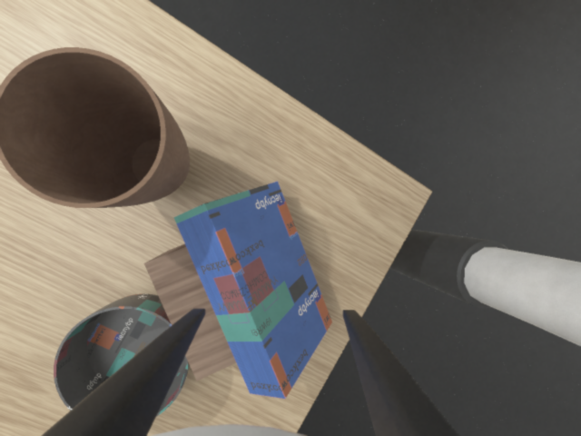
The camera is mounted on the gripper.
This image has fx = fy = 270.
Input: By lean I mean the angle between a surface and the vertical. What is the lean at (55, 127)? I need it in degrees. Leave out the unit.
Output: 3
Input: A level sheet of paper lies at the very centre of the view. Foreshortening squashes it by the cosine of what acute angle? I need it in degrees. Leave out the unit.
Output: 9
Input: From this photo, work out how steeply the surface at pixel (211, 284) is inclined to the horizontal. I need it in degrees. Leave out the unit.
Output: 41
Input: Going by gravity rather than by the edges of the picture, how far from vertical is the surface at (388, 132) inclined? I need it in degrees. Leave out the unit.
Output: 90
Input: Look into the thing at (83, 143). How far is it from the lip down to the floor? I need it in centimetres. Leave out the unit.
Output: 14.0
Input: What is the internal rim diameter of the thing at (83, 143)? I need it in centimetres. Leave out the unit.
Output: 8.9
